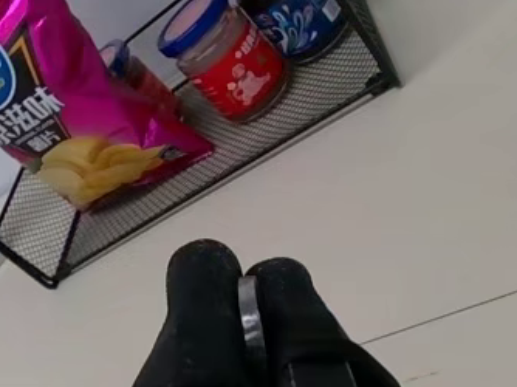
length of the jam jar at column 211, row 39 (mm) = 88
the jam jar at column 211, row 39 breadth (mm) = 54
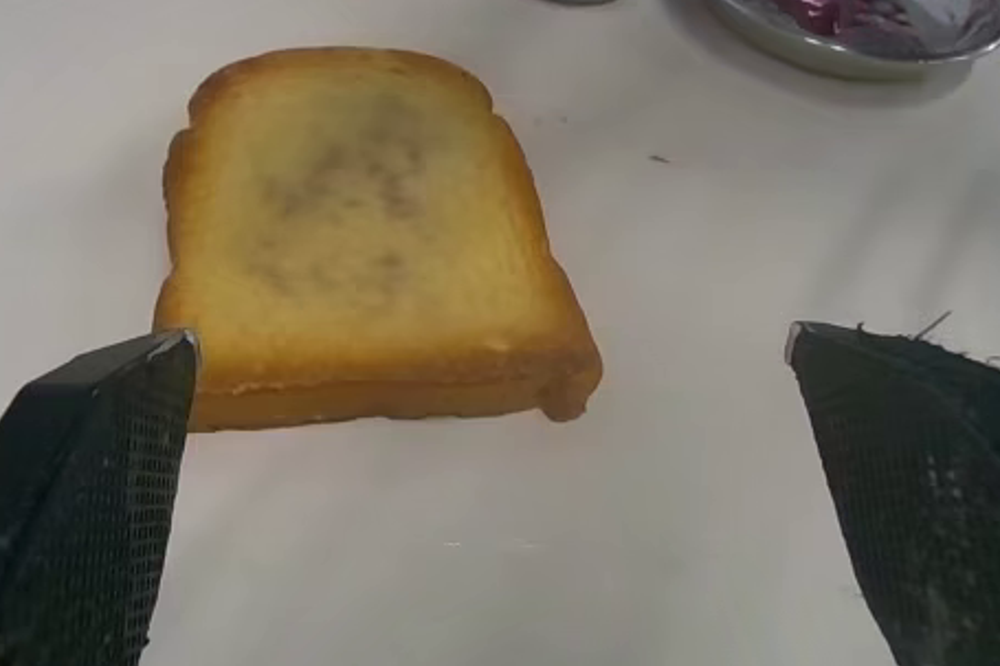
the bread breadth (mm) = 98
